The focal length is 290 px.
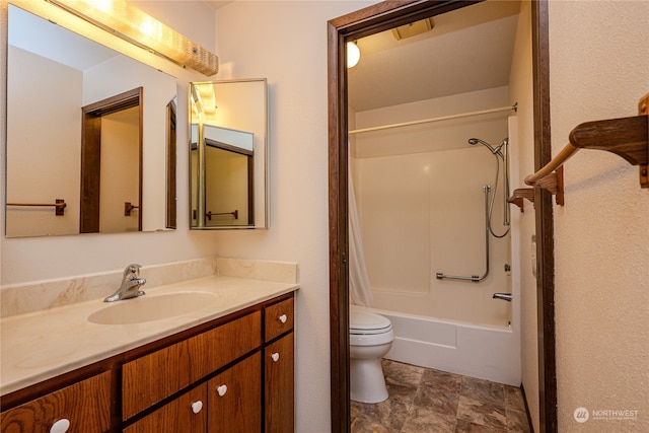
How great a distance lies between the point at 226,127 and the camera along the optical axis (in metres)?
1.58

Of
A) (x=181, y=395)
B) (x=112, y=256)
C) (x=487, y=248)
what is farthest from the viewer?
(x=487, y=248)

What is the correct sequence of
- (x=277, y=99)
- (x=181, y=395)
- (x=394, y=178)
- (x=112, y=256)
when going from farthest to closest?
1. (x=394, y=178)
2. (x=277, y=99)
3. (x=112, y=256)
4. (x=181, y=395)

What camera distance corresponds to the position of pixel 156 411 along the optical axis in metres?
0.83

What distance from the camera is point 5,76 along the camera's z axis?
0.99 meters

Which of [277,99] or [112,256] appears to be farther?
[277,99]

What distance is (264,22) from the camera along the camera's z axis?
1.58 m

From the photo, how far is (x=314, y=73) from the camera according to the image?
1438 mm

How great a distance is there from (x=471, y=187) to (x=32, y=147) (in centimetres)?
294

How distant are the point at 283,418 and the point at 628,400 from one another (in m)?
1.25

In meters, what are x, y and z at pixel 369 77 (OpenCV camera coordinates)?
(0.38, -1.18, 2.48)

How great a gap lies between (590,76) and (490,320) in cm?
249

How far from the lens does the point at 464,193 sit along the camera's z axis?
275 cm

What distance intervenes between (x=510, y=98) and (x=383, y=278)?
78.3 inches

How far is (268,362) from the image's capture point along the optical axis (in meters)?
1.25

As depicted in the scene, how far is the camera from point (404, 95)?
2818 millimetres

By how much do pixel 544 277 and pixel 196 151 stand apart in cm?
163

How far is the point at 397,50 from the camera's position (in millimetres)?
2076

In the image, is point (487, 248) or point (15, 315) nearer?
point (15, 315)

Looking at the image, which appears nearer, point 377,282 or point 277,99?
point 277,99

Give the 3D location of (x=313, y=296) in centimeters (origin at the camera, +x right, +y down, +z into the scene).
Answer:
(-5, 39, 143)

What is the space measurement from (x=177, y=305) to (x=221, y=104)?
1.04 m

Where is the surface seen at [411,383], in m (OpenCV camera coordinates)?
(0.61, 1.17, 2.04)
